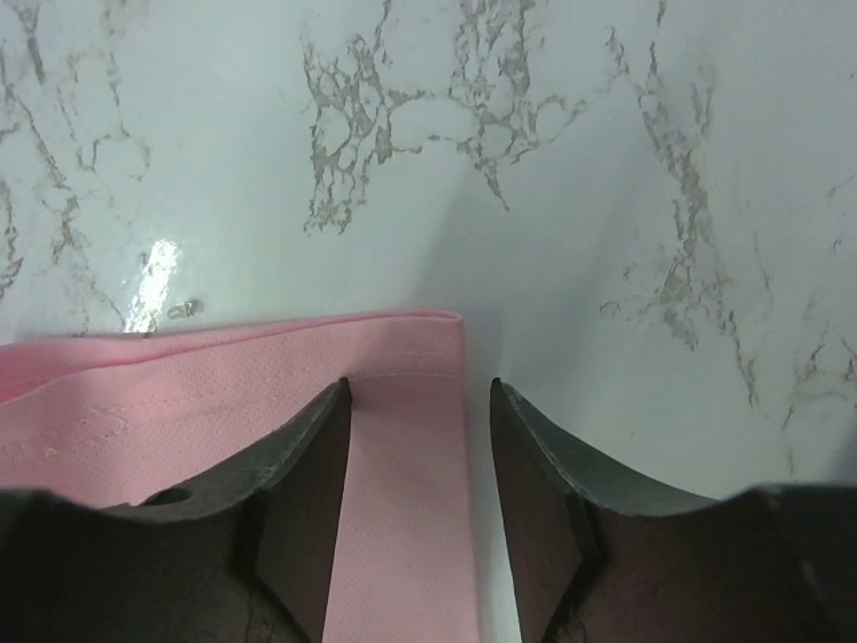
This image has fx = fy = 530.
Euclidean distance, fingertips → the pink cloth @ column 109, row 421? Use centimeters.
8.9 cm
